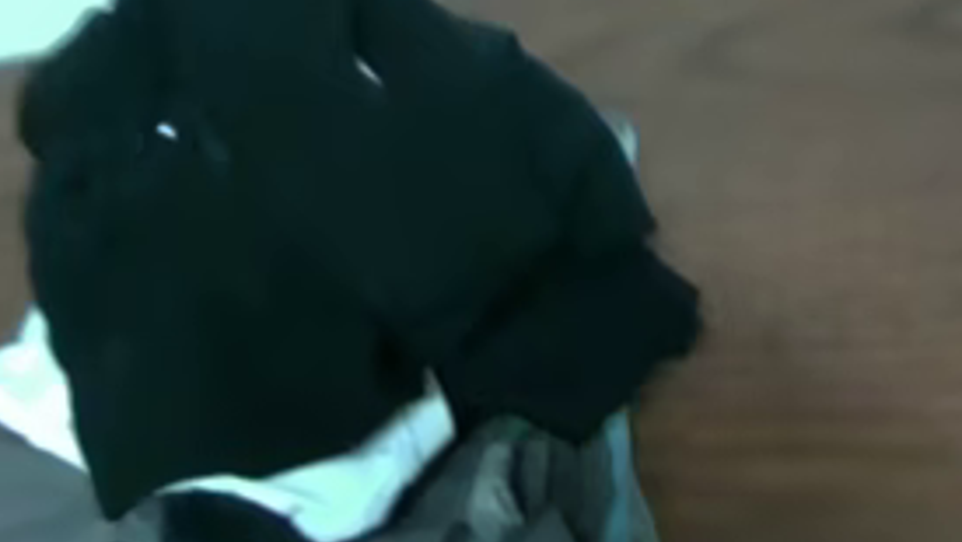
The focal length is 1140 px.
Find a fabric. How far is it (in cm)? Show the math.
Pixel: (327, 187)
Endpoints: (29, 245), (616, 146)
Span in the image = √((616 − 29)² + (245 − 146)²) = 595 px
True span ≈ 21.2 cm
Depth = focal length × true span / span in the image = 1140 × 21.2 / 595 = 40.6 cm
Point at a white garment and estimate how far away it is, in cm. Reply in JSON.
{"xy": [337, 498], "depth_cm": 35.4}
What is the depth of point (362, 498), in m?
0.36
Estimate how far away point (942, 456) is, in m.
0.43
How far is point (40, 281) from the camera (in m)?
0.38
